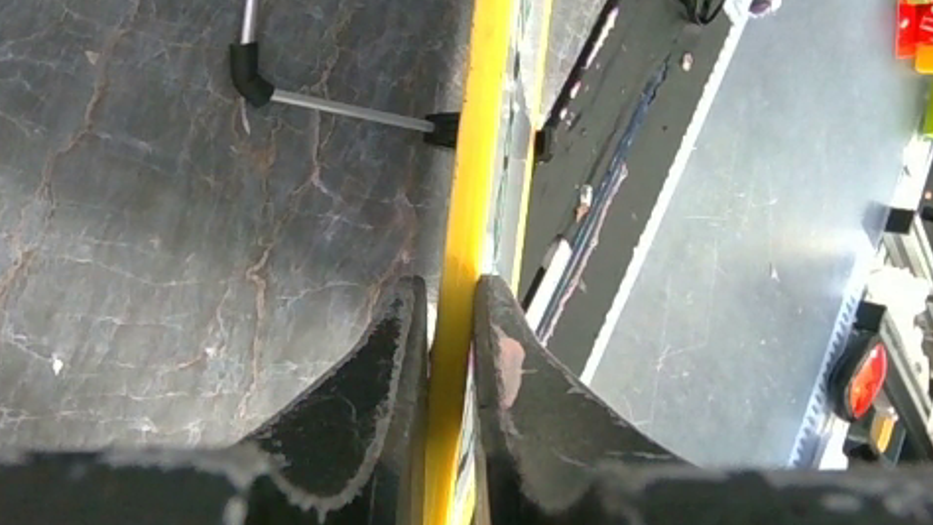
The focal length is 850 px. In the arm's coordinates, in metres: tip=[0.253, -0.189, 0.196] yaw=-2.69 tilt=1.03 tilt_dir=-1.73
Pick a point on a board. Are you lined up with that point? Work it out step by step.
Board: pixel (500, 115)
Spot straight below the gripper: (64, 204)
Offset right in the picture: about 0.001 m
Offset up in the picture: about 0.032 m
Picture right, in the arm's axes = (cos(yaw), sin(yaw)) = (cos(-2.69), sin(-2.69)) = (-0.900, -0.436)
Picture up, in the arm's axes = (-sin(yaw), cos(yaw)) = (0.436, -0.900)
Move = offset right * picture right + offset up * picture up = 0.001 * (-0.900, -0.436) + 0.032 * (0.436, -0.900) = (0.013, -0.029) m
New position = tip + move = (0.253, -0.189) + (0.013, -0.029) = (0.266, -0.218) m
Length of the move = sqrt(0.013^2 + (-0.029)^2) = 0.032 m
Lined up (within 0.02 m)? 0.032 >= 0.02, so no
